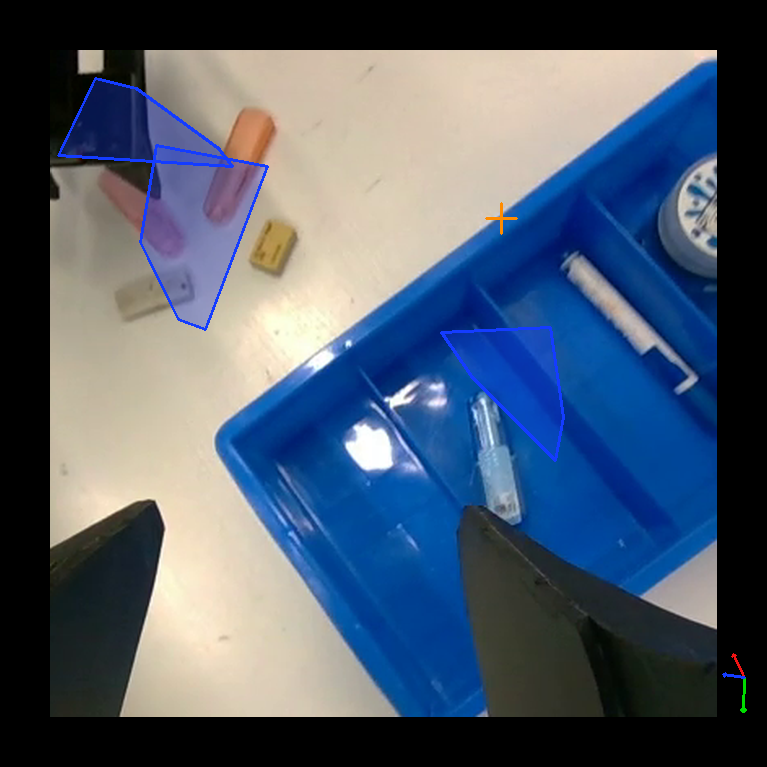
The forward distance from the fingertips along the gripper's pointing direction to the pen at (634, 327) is 219 mm.
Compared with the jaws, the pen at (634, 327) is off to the right.
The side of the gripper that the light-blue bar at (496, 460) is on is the right.
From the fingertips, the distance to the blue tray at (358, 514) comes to 268 mm.
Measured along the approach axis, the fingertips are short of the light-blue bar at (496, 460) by 159 mm.
